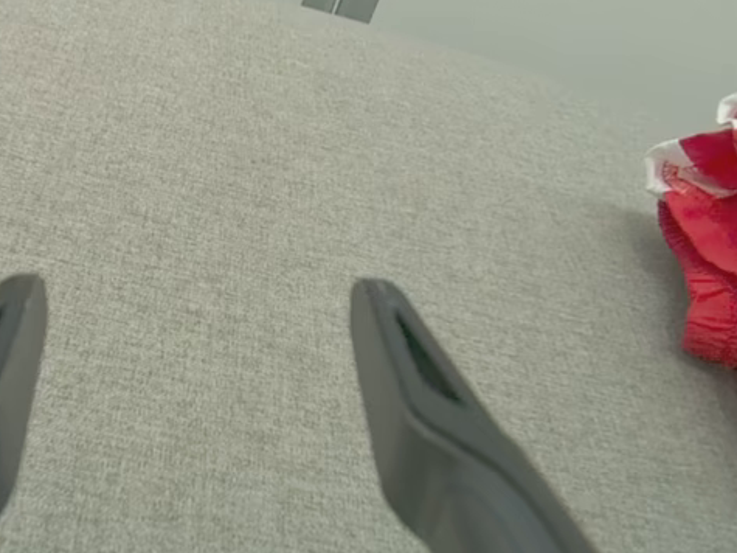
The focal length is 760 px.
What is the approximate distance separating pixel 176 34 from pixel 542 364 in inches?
8.61

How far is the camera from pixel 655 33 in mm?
823

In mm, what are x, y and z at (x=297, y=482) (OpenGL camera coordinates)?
(-18, -53, -198)

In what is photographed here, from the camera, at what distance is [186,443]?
19.1 cm

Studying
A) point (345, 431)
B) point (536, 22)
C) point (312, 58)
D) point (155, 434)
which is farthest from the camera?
point (536, 22)

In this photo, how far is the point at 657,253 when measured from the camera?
1.135 ft

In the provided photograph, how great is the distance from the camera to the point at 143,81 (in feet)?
0.989

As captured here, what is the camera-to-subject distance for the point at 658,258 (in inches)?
13.48

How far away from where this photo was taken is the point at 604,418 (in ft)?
0.847

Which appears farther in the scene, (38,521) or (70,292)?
(70,292)

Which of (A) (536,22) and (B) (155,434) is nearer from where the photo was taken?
(B) (155,434)

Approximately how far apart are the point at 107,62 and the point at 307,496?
204 millimetres

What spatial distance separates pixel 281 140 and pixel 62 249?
0.115 meters

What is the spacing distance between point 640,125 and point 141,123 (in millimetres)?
299

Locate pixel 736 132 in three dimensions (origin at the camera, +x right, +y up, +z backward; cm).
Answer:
(12.7, 5.2, -30.4)

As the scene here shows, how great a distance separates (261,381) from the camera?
214 millimetres

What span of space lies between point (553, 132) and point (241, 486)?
277 millimetres

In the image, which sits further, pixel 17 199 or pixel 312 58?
pixel 312 58

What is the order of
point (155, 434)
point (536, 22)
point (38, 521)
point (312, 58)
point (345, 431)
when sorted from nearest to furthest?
point (38, 521) → point (155, 434) → point (345, 431) → point (312, 58) → point (536, 22)

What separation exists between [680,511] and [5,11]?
315 millimetres

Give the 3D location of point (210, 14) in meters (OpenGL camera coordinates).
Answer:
(-0.079, 0.136, -0.381)

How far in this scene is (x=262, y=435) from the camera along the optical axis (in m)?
0.202

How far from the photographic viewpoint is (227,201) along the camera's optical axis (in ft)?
0.863
